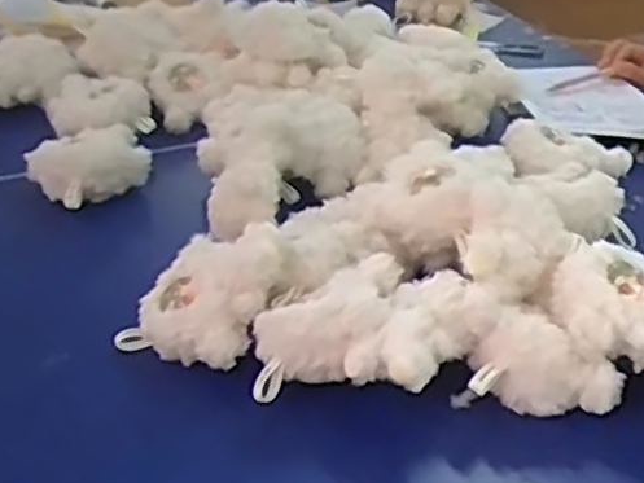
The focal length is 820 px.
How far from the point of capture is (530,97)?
1008mm

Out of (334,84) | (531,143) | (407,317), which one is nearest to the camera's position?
(407,317)

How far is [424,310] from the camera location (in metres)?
0.605

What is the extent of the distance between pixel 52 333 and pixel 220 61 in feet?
1.622

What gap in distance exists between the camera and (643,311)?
1.962ft

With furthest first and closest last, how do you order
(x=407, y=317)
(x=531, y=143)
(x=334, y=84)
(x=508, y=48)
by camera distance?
(x=508, y=48) → (x=334, y=84) → (x=531, y=143) → (x=407, y=317)

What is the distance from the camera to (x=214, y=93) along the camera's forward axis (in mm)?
1003

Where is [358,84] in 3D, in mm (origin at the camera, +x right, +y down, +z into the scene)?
(41, -178, 929)

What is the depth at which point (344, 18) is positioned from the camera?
43.52 inches

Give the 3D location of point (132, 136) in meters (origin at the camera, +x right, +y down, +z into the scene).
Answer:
(-0.209, -0.116, 0.904)

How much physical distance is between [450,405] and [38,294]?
35.2 cm

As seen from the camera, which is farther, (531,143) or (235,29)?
(235,29)

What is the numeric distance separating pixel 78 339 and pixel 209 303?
4.65 inches

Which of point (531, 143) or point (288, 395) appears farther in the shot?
point (531, 143)

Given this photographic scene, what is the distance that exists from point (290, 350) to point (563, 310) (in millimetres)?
215

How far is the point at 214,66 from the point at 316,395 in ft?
1.849

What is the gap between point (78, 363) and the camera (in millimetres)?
660

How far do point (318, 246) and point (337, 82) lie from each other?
332 millimetres

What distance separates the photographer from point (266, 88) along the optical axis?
3.049 feet

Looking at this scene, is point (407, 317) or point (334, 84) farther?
point (334, 84)

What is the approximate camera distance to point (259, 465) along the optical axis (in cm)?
61.2

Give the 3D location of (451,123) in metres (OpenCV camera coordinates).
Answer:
(0.151, -0.137, 0.955)

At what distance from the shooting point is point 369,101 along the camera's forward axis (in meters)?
0.923
